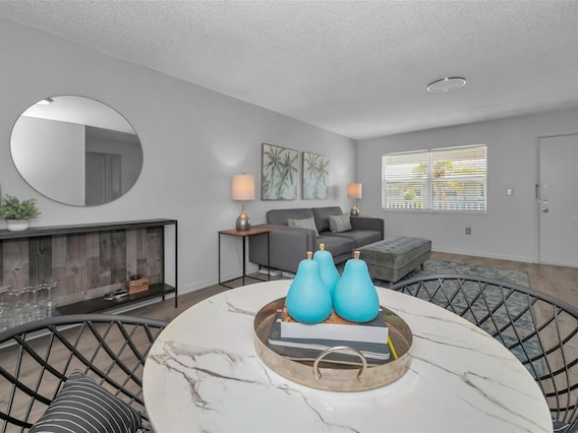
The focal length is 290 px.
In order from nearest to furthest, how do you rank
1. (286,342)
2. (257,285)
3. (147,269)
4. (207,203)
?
1. (286,342)
2. (257,285)
3. (147,269)
4. (207,203)

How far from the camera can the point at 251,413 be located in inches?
20.9

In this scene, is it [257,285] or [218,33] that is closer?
[257,285]

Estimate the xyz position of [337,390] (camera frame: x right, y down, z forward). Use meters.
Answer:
(0.10, 0.36, 0.61)

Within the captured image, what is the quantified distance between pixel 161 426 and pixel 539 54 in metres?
3.69

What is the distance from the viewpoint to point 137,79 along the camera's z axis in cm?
267

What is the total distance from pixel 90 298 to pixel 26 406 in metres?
1.07

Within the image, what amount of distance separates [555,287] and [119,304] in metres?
4.55

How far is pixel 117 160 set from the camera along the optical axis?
99.1 inches

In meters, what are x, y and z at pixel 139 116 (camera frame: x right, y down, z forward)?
(-1.40, -0.94, 2.68)

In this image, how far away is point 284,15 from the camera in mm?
2009

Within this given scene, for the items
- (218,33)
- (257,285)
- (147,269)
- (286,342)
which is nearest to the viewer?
(286,342)

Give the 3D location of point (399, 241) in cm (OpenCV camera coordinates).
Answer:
(146, 33, 390)

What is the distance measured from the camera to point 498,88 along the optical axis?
3.43 m

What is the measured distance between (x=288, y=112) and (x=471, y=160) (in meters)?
3.31

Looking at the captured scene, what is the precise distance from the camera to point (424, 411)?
546 mm

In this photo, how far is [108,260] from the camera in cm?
252

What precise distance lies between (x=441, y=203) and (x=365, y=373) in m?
5.48

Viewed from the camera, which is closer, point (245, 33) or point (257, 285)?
point (257, 285)

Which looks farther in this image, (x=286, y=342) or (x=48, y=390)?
(x=48, y=390)

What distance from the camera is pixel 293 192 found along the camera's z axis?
4.59 metres

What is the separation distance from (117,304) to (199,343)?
197 centimetres

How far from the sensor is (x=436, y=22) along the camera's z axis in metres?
2.13
